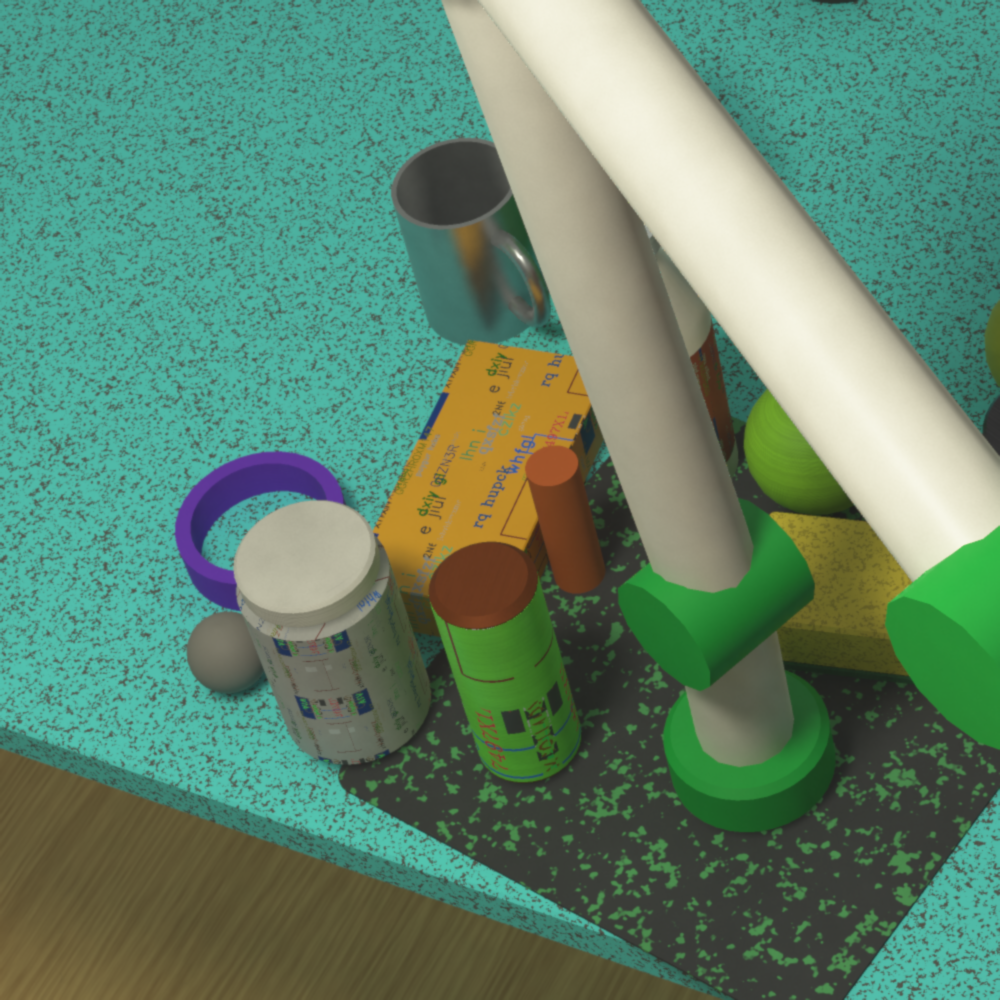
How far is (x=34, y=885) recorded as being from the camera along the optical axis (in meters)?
2.648

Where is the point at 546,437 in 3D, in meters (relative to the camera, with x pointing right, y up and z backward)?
(0.025, 0.033, -1.727)

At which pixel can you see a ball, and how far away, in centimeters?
(223,653), 167.0 centimeters

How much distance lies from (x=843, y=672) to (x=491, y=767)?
18.3 centimetres

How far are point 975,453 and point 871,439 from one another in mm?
34

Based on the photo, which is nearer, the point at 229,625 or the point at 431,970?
the point at 229,625

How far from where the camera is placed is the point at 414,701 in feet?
5.378

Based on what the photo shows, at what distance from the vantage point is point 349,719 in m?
1.617

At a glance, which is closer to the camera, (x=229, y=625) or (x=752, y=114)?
(x=229, y=625)

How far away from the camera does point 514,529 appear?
66.48 inches

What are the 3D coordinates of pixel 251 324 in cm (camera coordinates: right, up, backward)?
(-14.4, 10.2, -187.7)

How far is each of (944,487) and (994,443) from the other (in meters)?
0.525

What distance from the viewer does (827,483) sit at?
1.658m

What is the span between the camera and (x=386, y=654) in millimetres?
1600

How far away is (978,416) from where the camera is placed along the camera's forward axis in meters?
1.729

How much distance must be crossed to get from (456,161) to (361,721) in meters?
0.362

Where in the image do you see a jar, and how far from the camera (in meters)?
(331, 632), 1.568 meters

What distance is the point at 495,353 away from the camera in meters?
1.774

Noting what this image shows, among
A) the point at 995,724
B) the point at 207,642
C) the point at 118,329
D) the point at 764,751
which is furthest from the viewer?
the point at 118,329
